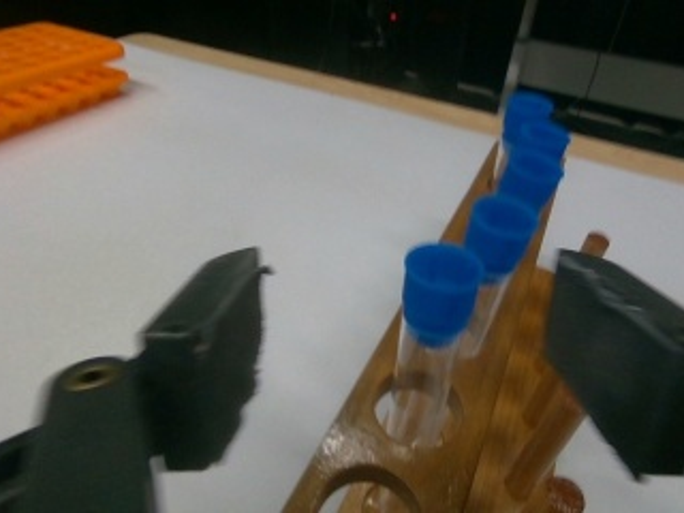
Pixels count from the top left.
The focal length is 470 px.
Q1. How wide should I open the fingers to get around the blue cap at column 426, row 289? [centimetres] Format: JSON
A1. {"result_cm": 1.5}

